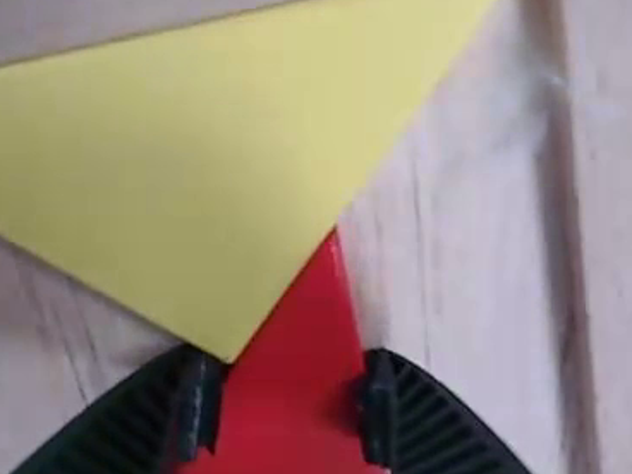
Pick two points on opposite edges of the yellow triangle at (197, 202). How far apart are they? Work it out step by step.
Actual size ≈ 5.9 cm
Edges: (160, 33), (231, 357)
Size in pixels = √((231 − 160)² + (357 − 33)²) = 332 px
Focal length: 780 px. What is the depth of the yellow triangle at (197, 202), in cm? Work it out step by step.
Depth = focal length × actual size / size in pixels = 780 × 5.9 / 332 = 13.9 cm
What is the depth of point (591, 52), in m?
0.12
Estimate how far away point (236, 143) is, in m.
0.13
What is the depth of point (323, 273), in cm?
13.6
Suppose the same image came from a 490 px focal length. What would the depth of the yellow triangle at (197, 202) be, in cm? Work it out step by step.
Depth = focal length × actual size / size in pixels = 490 × 5.9 / 332 = 8.7 cm
